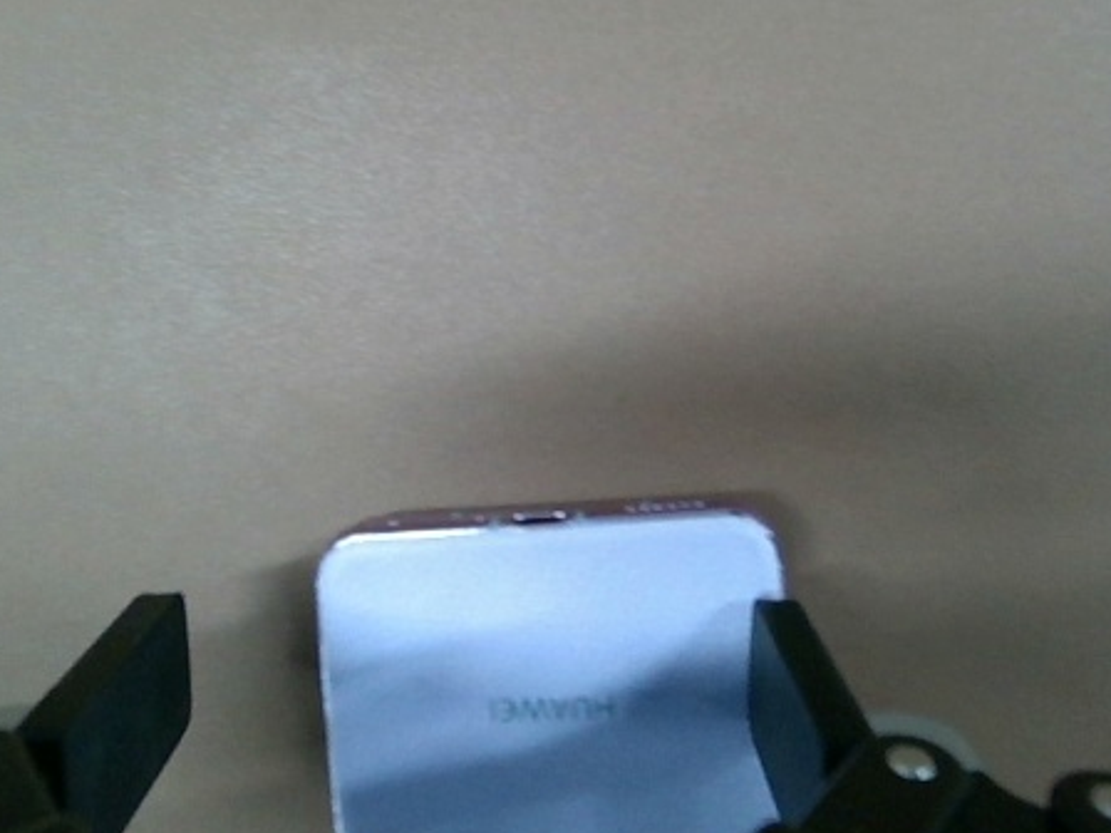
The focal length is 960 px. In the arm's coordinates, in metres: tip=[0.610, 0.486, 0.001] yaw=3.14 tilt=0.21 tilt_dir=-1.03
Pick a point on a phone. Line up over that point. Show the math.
Phone: at (551, 683)
Spot straight below the gripper: (481, 625)
Error right in the picture ≈ 0.014 m
Error up in the picture ≈ -0.005 m
Picture right, in the arm's axes = (cos(yaw), sin(yaw)) = (cos(3.14), sin(3.14)) = (-1.000, 0.002)
Picture up, in the arm's axes = (-sin(yaw), cos(yaw)) = (-0.002, -1.000)
Move = error right × picture right + error up × picture up = 0.014 × (-1.000, 0.002) + (-0.005) × (-0.002, -1.000) = (-0.014, 0.005) m
New position = tip + move = (0.610, 0.486) + (-0.014, 0.005) = (0.596, 0.491) m
Distance to move = √((-0.014)² + 0.005²) = 0.015 m
Lined up before moving (within 0.02 m)? 0.015 < 0.02, so yes
